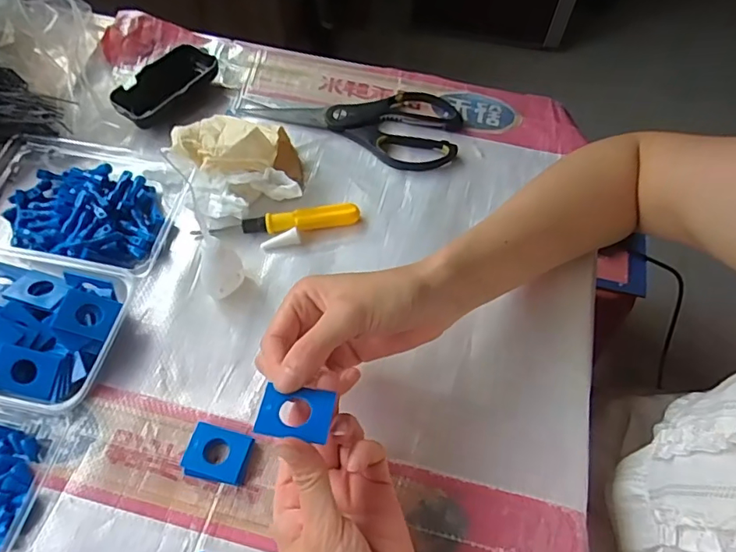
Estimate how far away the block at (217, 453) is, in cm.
35.5
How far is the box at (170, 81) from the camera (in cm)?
51.4
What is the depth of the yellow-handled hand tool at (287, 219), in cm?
44.6
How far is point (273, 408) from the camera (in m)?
0.29
